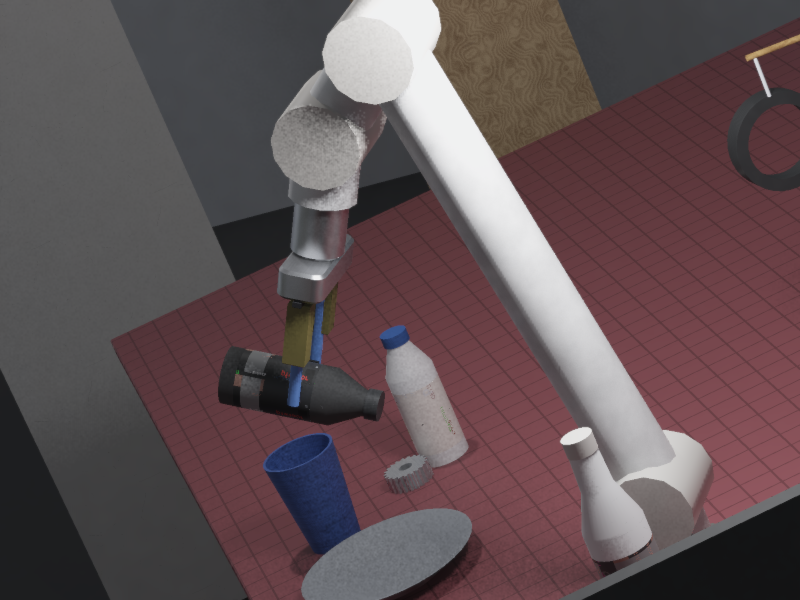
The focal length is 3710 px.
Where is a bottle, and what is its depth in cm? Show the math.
Pixel: (422, 400)
Edges: (390, 328), (449, 462)
Apparent size = sqrt((449 - 390)^2 + (462 - 328)^2) = 146 px
Real size: about 16.2 cm
Distance = focal length * real size / apparent size = 3710 * 16.2 / 146 = 411.7 cm
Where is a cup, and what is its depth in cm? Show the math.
Pixel: (314, 490)
Edges: (290, 441), (348, 537)
Apparent size = sqrt((348 - 290)^2 + (537 - 441)^2) = 112 px
Real size: about 12.2 cm
Distance = focal length * real size / apparent size = 3710 * 12.2 / 112 = 404.1 cm
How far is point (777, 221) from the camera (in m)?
4.30
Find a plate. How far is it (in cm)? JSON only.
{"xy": [389, 557], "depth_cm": 386.2}
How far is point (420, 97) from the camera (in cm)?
335.3
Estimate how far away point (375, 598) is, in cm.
378.3
